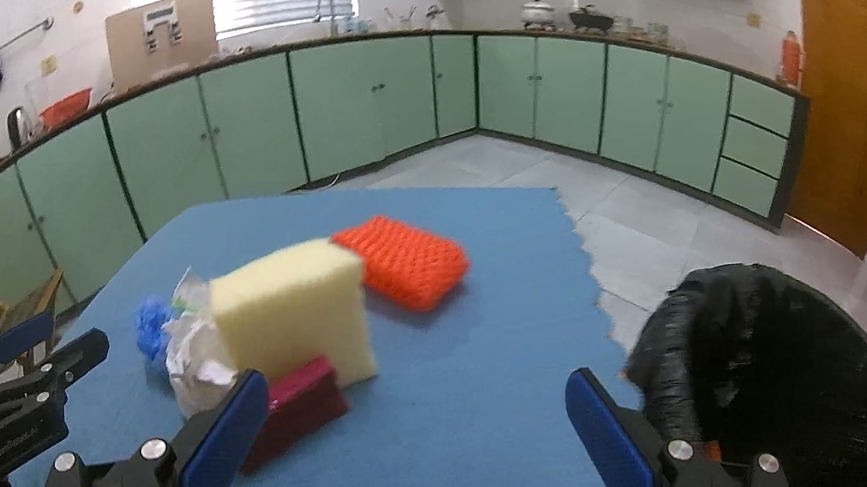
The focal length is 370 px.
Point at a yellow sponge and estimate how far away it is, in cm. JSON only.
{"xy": [291, 306], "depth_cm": 17.8}
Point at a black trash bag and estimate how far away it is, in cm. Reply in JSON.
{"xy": [727, 330], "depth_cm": 24.6}
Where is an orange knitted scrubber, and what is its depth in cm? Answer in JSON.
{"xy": [411, 265], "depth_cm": 26.9}
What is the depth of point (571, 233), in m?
0.349
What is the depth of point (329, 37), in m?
1.463
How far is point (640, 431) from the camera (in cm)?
7.1
